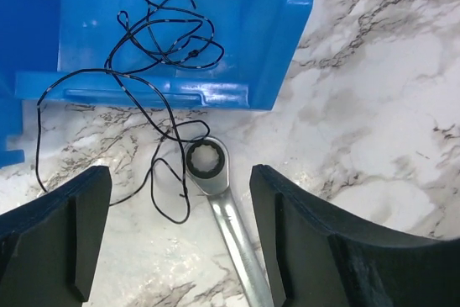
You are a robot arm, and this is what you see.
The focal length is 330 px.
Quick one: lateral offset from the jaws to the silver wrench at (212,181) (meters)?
right: 0.019 meters
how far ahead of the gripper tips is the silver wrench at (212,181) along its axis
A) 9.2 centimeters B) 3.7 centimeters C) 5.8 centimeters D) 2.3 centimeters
B
